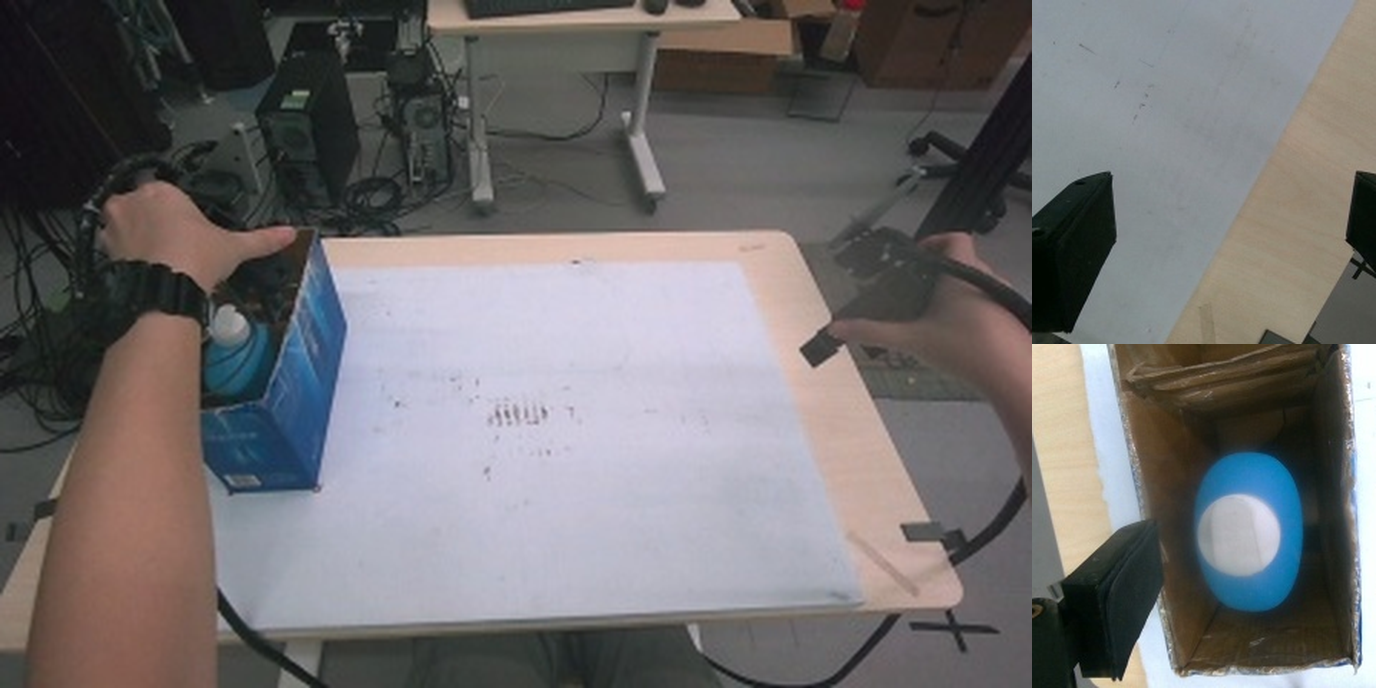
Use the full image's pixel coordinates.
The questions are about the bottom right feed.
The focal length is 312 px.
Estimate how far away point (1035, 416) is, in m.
0.33
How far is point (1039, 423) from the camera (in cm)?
33.5
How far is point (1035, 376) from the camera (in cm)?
32.7
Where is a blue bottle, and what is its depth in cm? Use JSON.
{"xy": [1247, 532], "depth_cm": 11.4}
